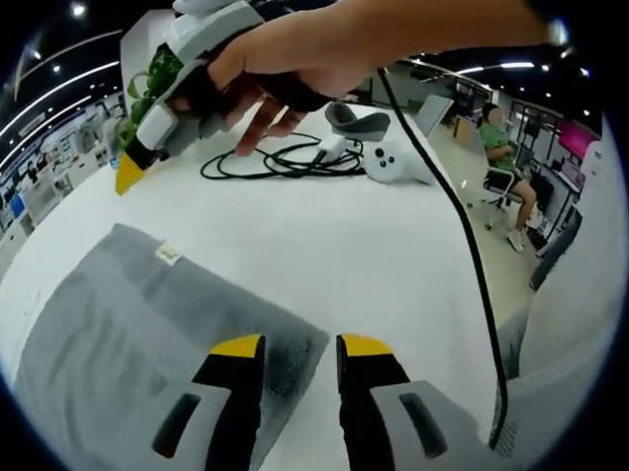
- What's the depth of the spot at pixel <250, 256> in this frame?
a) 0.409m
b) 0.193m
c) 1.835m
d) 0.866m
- b
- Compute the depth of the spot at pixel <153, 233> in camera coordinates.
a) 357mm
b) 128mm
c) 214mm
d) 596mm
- c
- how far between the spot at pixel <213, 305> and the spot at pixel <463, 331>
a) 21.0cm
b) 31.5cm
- a
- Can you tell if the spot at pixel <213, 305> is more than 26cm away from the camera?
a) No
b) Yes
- a
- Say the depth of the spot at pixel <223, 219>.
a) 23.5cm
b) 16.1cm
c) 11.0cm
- a
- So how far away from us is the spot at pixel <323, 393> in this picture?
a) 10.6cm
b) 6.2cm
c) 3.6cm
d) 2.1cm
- a
